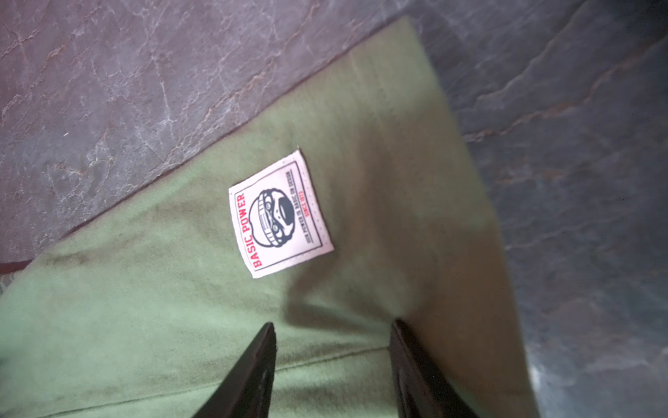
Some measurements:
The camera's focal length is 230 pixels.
<question>Compute the distance between the fingertips and the label at (280,213). I need it in mm.</question>
<answer>Measured at the fingertips, my distance to the label at (280,213) is 53 millimetres.</answer>
